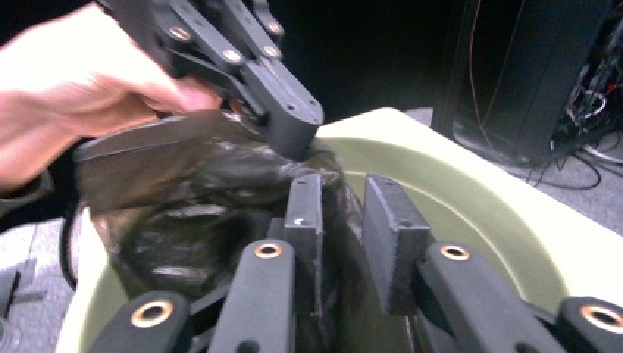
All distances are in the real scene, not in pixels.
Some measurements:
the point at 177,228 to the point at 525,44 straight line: 158.9 centimeters.
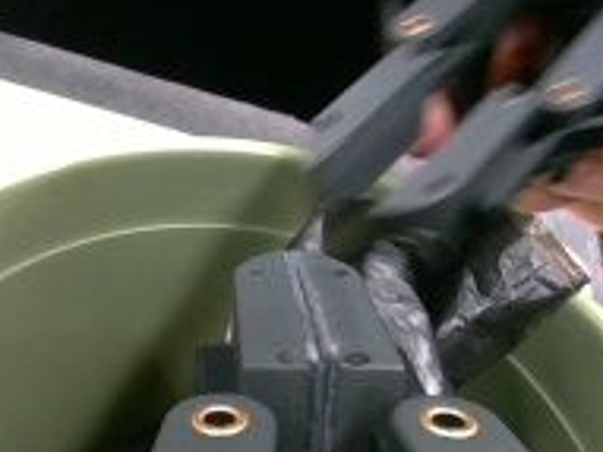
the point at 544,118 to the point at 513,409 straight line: 10.6 centimeters.
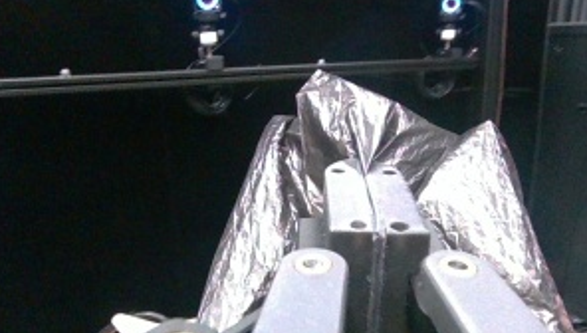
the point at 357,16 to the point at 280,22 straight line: 25.7 centimeters.
